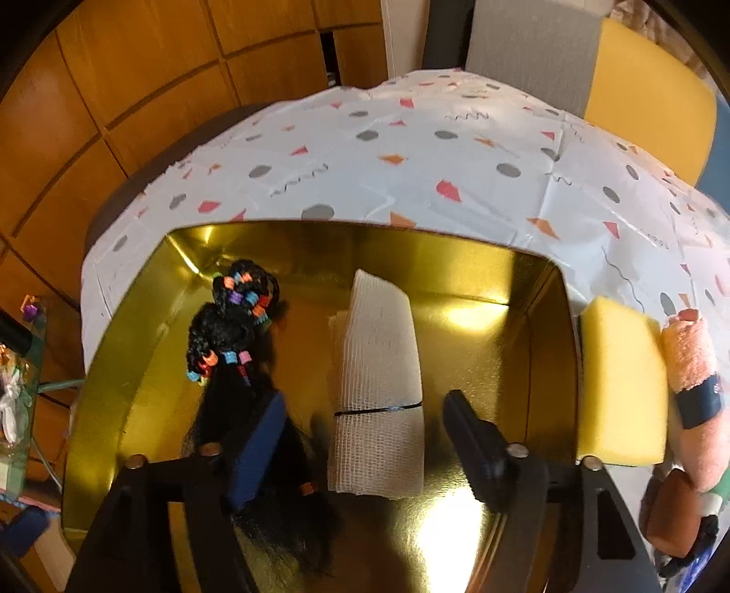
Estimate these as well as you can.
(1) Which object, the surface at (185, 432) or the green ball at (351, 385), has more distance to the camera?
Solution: Not in the image.
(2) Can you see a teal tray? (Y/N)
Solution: N.
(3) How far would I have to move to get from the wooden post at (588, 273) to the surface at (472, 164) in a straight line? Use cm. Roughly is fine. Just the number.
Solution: No wooden post visible.
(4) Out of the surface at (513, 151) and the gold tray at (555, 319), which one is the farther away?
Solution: surface at (513, 151)
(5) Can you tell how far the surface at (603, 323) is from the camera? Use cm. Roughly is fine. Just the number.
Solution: 12
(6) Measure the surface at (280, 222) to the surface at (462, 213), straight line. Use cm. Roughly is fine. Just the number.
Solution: 15
